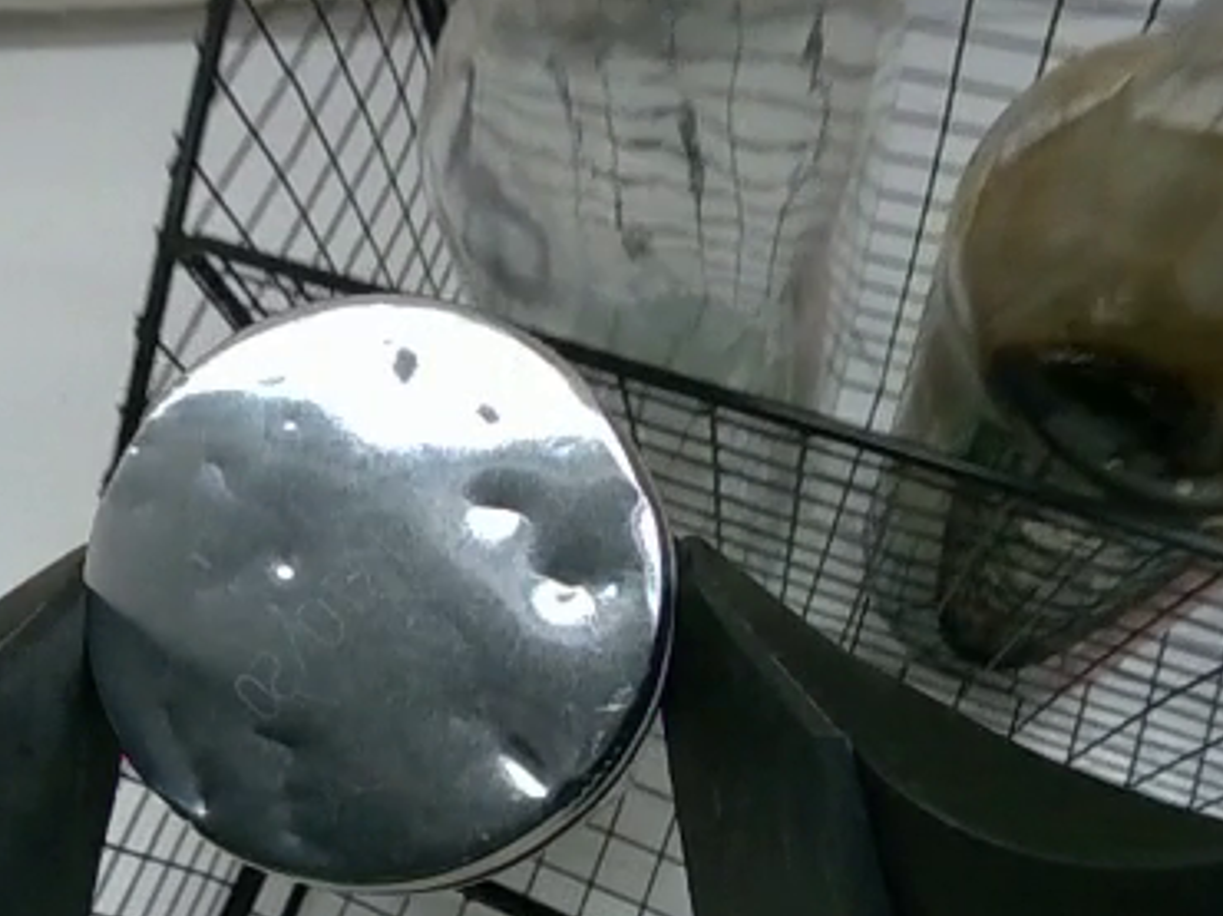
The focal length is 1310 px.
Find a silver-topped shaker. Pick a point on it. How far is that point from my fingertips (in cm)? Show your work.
Where the fingertips would meet: pixel (397, 569), depth: about 14.9 cm
Silver-topped shaker: pixel (381, 557), depth: about 12.7 cm
Forward = object depth - fingertip depth = 12.7 - 14.9 = -2.2 cm
Right of the fingertips: about -0.1 cm
Down from the fingertips: about -0.4 cm
Total distance = sqrt(forward^2 + right^2 + down^2) = sqrt((-2.2)^2 + (-0.1)^2 + (-0.4)^2) = 2.2 cm
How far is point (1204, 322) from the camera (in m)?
0.148
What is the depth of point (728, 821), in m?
0.114
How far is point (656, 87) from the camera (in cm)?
14.8
